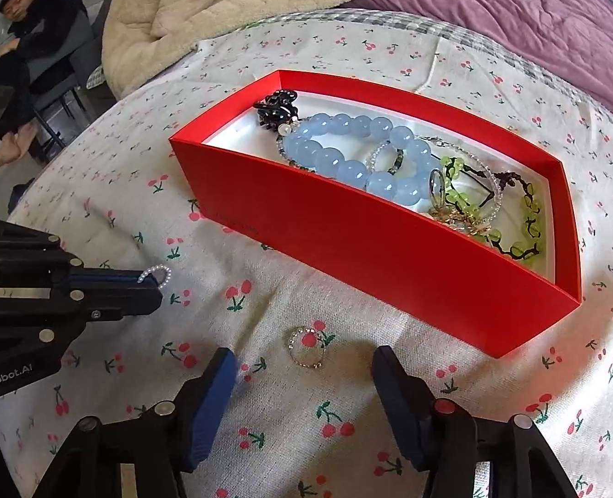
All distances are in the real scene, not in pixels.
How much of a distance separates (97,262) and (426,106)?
217mm

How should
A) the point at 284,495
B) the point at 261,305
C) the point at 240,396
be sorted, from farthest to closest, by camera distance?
the point at 261,305 > the point at 240,396 > the point at 284,495

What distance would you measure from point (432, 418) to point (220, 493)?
0.087 m

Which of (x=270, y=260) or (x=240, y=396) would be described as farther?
(x=270, y=260)

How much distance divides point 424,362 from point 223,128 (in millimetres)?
152

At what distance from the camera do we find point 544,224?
91mm

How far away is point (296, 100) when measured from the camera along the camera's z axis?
160mm

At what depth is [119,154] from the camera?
227 mm

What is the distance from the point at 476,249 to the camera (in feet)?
0.234

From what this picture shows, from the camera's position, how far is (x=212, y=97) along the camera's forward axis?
0.253m

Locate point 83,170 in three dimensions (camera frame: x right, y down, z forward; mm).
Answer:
(-249, -97, 238)

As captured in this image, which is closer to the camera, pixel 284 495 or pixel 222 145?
pixel 284 495

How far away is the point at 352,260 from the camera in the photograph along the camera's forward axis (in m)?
0.112

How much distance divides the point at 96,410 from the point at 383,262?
0.155 m

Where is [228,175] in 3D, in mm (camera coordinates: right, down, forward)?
(-33, -32, 115)

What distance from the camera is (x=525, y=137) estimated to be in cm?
17.4

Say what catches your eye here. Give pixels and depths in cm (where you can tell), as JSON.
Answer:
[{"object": "beaded ring", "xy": [156, 274]}, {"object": "cherry-print sheet", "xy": [350, 462], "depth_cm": 8.6}]

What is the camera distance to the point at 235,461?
0.286 feet
